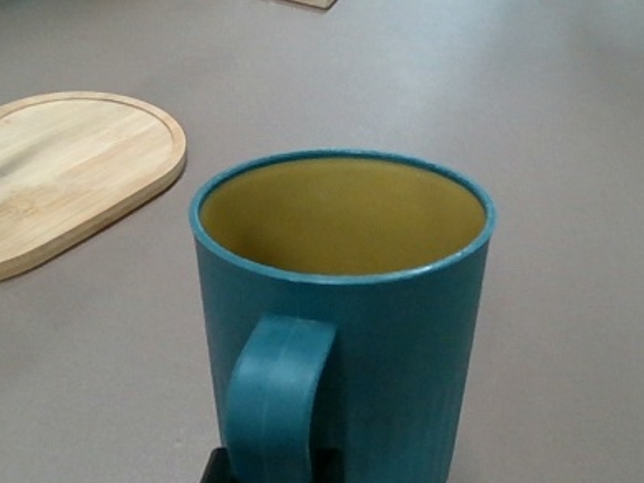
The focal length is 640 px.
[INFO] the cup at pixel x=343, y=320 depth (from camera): 0.135 metres
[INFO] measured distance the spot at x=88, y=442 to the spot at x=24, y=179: 0.184 metres
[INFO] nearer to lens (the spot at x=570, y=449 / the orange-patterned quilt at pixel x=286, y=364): not visible
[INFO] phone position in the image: not found
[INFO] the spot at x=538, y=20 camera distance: 0.820 metres
